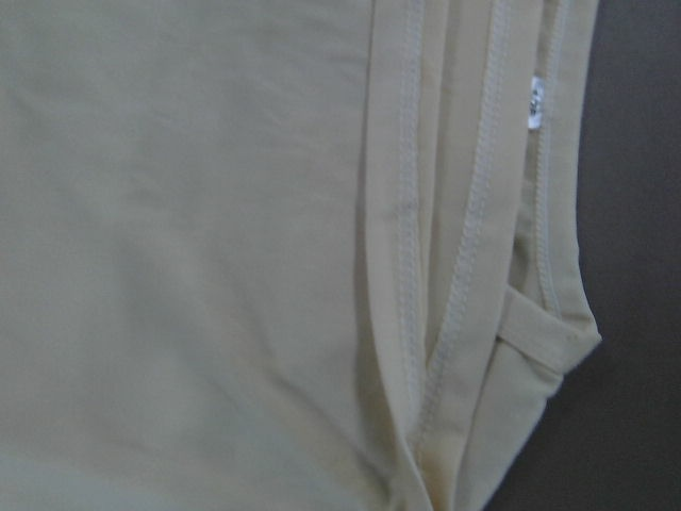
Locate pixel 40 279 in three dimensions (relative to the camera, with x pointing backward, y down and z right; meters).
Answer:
(-0.177, 0.009, -0.108)

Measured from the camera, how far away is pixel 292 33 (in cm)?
18.5

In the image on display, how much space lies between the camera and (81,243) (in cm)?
17.8

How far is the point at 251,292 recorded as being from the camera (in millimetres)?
179

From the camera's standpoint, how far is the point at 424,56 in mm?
186

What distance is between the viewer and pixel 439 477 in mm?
175

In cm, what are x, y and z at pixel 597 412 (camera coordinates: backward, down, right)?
(-18.2, 5.9, 9.5)

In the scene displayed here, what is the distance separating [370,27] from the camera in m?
0.186

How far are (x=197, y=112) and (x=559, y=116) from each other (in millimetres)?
136

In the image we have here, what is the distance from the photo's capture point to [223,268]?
0.180 meters

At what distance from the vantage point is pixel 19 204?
0.583ft

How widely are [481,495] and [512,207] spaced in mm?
105

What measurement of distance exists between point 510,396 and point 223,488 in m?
0.107

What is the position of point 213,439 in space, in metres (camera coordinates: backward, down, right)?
(-0.174, 0.066, -0.046)

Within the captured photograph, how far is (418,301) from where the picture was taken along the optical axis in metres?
0.179

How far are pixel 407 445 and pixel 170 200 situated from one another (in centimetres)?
12.3

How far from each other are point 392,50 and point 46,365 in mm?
171

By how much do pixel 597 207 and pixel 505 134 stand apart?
0.147 feet
